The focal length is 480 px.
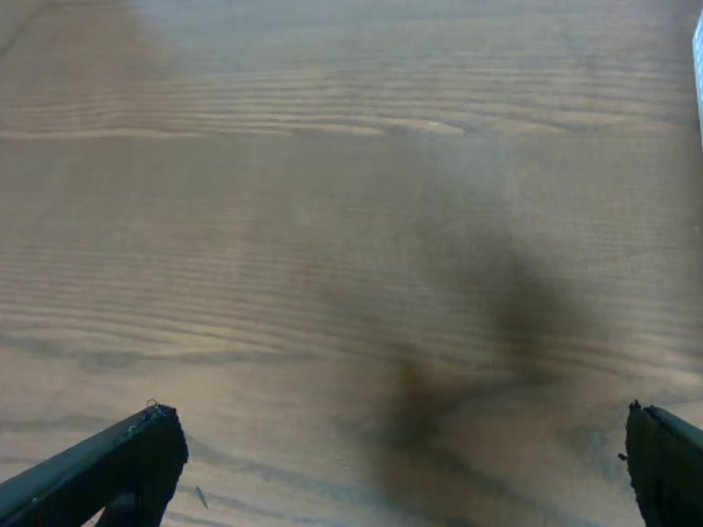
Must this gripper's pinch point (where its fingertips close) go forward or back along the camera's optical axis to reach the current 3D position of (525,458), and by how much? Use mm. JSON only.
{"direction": "forward", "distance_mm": 138}

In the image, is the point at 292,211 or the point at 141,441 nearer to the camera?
the point at 141,441

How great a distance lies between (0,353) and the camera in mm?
343

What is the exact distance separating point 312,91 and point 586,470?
346mm

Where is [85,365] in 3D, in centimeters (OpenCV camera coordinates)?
(-17.0, 6.6, 32.2)

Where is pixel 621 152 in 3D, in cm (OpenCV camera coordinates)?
(18.5, -7.6, 30.8)

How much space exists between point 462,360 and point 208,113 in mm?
307

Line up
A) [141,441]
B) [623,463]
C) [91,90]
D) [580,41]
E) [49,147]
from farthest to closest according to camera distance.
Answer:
[91,90] → [49,147] → [580,41] → [623,463] → [141,441]

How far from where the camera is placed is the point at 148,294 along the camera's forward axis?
1.113 feet

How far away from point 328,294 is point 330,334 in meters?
0.027

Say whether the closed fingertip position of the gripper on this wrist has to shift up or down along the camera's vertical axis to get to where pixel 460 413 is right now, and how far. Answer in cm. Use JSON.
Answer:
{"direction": "down", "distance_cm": 4.7}

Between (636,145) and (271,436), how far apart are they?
0.990 ft

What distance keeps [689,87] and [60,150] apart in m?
0.517

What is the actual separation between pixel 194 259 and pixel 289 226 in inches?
2.78

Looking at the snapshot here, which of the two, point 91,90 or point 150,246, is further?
point 91,90

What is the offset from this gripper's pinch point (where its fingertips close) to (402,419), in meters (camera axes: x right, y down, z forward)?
(0.019, 0.051, 0.163)

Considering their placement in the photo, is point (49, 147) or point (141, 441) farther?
point (49, 147)

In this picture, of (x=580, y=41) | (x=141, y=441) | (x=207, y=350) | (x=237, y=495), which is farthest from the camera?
(x=580, y=41)

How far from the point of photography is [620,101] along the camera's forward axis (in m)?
0.331

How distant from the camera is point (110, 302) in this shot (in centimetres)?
34.4

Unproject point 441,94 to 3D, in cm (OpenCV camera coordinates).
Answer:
(7.3, -13.5, 37.5)

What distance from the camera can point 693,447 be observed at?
6.7 cm

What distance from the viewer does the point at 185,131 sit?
41.9 cm

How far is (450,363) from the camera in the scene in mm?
266

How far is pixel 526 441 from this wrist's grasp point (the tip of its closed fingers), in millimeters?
174

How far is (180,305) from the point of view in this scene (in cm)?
32.9

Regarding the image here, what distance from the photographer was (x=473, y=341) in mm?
269
